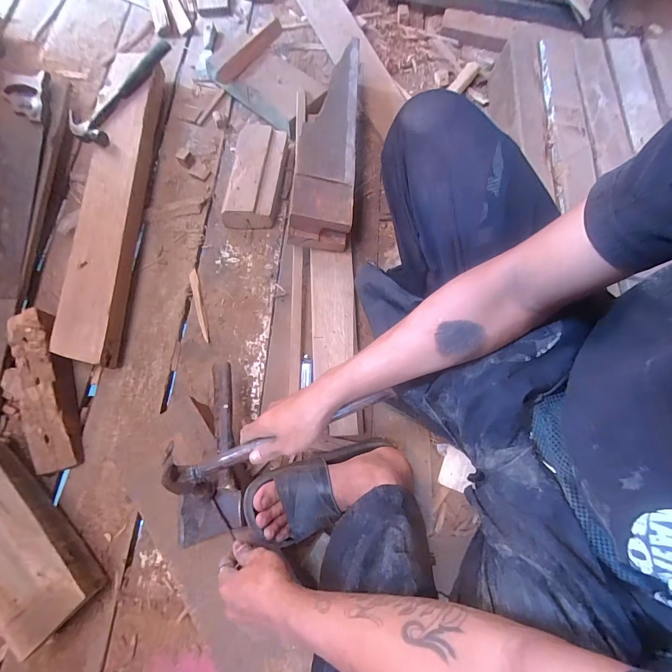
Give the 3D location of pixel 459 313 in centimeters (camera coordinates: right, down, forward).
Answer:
(12.6, -2.3, 35.6)

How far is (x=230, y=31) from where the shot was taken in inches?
38.06

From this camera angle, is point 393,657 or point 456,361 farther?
point 456,361

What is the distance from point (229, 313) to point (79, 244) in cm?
31.1

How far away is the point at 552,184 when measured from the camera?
2.322 ft

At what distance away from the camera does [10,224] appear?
0.716 metres

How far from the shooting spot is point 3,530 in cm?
51.5

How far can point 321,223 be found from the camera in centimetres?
64.0

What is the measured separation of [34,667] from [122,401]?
1.292 feet

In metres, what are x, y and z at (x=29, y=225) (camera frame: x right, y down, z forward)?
(-0.633, -0.229, 0.724)

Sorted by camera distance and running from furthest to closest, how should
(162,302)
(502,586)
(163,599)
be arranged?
(162,302) > (163,599) > (502,586)

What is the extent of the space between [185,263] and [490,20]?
105.6 cm

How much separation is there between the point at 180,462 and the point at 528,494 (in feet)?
1.565

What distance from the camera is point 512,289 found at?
1.099 ft

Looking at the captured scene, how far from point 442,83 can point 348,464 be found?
39.23 inches

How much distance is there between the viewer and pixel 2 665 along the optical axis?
52.1 centimetres

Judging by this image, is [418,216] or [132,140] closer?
[418,216]

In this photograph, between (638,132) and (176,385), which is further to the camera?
(638,132)

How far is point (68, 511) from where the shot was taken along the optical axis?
598mm

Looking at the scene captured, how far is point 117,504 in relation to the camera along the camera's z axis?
1.960 feet

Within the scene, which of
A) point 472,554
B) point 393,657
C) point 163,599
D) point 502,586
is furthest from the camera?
point 163,599

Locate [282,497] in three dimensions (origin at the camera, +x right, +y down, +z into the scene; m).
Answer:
(-0.078, 0.237, 0.515)

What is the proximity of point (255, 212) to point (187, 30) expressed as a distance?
0.695m
